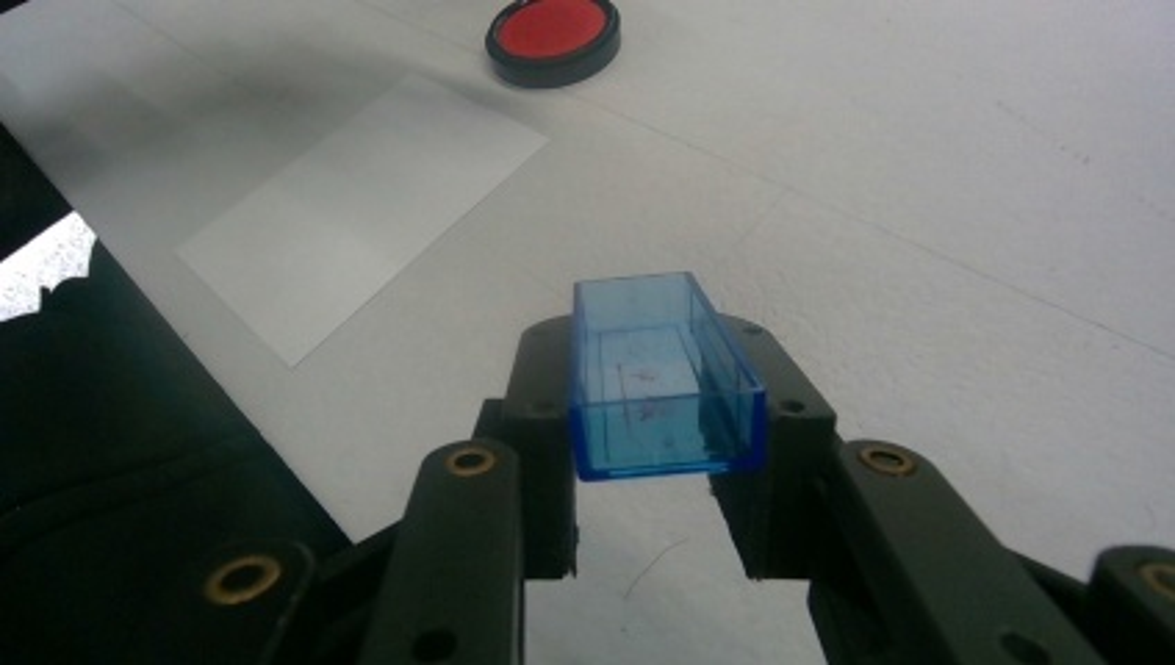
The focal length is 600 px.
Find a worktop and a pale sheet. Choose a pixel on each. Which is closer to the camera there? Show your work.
Worktop: at (940, 236), depth ≈ 21.4 cm
Pale sheet: at (364, 209), depth ≈ 27.0 cm
Comparison: 21.4 < 27.0
Closer to the camera: worktop
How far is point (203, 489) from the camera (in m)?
0.21
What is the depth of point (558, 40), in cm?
29.5
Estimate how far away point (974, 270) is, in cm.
20.4
